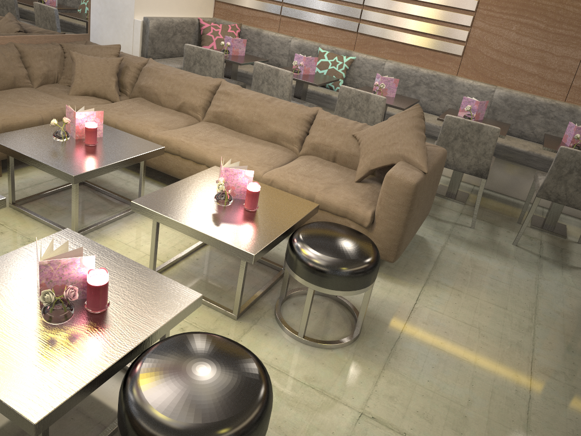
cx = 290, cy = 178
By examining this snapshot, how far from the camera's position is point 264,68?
4.07m

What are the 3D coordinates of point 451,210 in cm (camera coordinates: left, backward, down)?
(-126, -392, 25)

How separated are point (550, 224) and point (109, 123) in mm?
3341

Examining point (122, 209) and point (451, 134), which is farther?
point (451, 134)

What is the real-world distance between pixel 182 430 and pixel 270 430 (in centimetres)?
64

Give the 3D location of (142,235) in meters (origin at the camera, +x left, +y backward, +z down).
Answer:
(0.82, -2.80, 0.32)

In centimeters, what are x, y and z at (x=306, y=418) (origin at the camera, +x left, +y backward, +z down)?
(-6, -184, 88)

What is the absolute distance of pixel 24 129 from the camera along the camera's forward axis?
2.83 metres

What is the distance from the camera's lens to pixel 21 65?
3.56 m

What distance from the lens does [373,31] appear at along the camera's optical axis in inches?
199

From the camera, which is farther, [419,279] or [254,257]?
[419,279]

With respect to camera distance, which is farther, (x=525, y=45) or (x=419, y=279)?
(x=525, y=45)

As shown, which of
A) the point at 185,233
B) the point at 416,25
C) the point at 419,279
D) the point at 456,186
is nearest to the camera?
the point at 185,233

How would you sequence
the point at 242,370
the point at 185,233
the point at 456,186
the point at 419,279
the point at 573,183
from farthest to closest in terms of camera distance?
the point at 456,186, the point at 573,183, the point at 419,279, the point at 185,233, the point at 242,370

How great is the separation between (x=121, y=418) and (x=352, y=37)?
179 inches

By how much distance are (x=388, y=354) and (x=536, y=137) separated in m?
3.08

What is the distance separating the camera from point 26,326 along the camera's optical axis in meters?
1.45

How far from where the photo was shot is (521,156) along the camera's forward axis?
13.8 feet

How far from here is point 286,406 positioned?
1.87 meters

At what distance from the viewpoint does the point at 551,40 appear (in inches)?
173

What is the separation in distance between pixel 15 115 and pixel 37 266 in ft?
6.15

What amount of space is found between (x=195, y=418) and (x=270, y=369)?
2.71ft

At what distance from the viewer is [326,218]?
281 cm
